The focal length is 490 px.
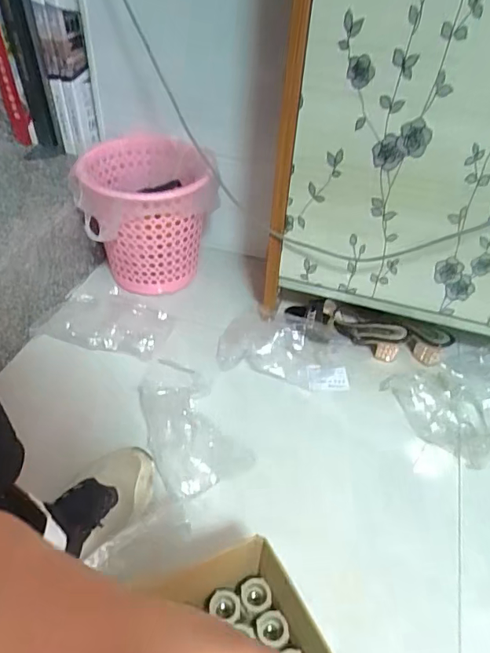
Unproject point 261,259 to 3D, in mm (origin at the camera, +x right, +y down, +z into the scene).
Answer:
(36, -150, 1093)

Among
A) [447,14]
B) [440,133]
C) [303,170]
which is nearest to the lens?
[447,14]

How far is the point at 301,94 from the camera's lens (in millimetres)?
663

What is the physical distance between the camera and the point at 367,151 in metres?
0.69

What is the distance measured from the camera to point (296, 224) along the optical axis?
31.25 inches

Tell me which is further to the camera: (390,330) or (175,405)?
(390,330)

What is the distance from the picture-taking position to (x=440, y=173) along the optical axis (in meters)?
0.68

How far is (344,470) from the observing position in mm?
730

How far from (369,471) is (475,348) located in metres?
0.31

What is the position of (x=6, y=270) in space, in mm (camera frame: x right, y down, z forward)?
(-378, -89, 775)

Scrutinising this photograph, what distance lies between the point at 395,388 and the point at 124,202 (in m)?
0.55

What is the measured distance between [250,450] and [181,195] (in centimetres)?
43.2

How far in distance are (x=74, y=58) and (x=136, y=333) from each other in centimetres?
52.5

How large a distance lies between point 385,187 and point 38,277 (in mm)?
599

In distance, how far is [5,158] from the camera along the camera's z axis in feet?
3.31

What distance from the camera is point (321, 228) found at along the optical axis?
787mm

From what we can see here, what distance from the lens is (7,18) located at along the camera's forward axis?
945 millimetres

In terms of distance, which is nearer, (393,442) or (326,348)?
(393,442)

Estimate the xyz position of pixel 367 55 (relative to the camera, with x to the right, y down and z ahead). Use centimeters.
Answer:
(15.7, -34.9, 62.8)

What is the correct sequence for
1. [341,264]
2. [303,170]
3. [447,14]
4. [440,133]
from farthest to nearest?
[341,264], [303,170], [440,133], [447,14]

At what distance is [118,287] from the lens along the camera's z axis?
0.99 meters

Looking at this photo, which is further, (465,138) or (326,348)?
(326,348)

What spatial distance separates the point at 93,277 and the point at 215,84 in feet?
1.49
